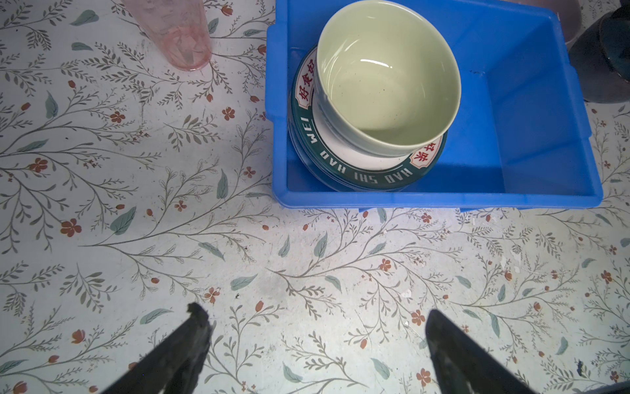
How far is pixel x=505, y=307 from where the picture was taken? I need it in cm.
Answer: Its depth is about 30.9 cm.
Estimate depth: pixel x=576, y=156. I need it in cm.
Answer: The depth is 25.8 cm.
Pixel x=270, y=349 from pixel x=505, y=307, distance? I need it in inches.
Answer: Looks like 12.7 in.
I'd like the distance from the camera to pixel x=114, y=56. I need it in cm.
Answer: That's 27.9 cm.
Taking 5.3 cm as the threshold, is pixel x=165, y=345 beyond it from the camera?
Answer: Yes
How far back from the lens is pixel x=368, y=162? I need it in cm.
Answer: It's about 27.0 cm away.
